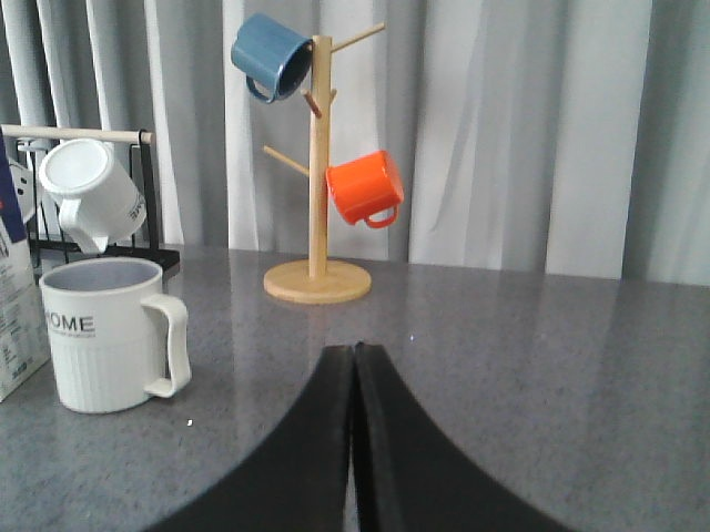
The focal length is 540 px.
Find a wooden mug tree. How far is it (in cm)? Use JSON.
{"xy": [316, 279], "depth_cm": 65.8}
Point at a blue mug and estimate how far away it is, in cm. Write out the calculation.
Pixel: (270, 52)
Edges: (234, 43), (302, 78)
Apparent span = √((302 - 234)² + (78 - 43)²) = 76 px
Physical span ≈ 8.2 cm
Depth = focal length × physical span / apparent span = 540 × 8.2 / 76 = 58.3 cm
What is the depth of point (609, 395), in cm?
44.9
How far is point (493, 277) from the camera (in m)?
0.718
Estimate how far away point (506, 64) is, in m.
0.675
